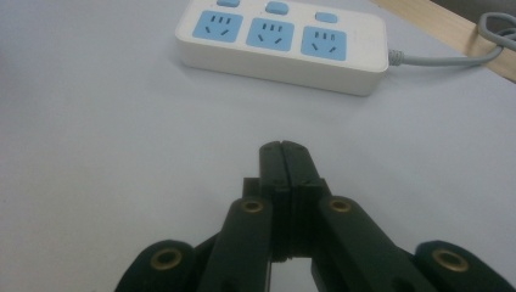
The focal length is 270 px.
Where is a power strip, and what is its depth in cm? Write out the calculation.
Pixel: (299, 44)
Opposite edges: (179, 23), (387, 58)
Size in the image = sqrt((387 - 179)^2 + (58 - 23)^2) = 211 px
Actual size ≈ 16.5 cm
Depth = focal length * actual size / size in the image = 270 * 16.5 / 211 = 21.1 cm
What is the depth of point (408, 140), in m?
0.205
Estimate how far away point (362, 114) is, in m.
0.214
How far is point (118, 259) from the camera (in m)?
0.155
